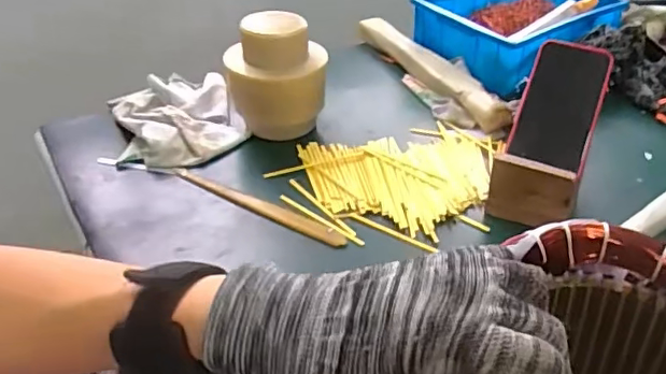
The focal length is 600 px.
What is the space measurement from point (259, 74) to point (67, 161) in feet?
0.72

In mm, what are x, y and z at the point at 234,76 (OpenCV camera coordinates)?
(-100, -114, 633)

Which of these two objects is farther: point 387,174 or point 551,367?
point 387,174

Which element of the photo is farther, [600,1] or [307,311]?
[600,1]

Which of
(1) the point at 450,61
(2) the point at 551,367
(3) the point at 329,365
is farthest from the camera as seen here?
(1) the point at 450,61

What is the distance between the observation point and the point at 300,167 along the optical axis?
25.37 inches

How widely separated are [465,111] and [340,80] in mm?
209

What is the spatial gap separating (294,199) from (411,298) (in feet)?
1.25

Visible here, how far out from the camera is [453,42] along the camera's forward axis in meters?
0.79

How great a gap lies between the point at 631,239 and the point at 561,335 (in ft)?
0.30

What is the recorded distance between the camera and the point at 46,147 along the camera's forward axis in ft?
2.29

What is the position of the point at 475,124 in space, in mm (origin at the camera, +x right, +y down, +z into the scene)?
(172, -76, 709)

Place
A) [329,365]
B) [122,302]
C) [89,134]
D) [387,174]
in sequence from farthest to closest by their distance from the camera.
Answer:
[89,134]
[387,174]
[122,302]
[329,365]

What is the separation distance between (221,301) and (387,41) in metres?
0.68

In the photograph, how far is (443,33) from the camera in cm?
79.7

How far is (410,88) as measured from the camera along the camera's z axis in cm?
78.8

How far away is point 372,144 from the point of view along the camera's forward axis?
26.24 inches

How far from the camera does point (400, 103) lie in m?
0.79

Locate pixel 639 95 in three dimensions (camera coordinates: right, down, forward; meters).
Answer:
(0.403, -0.121, 0.742)

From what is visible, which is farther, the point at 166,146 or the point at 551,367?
the point at 166,146

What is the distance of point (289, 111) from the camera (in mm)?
652

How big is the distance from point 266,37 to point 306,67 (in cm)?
5.6

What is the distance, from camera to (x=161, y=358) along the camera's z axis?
0.927 ft
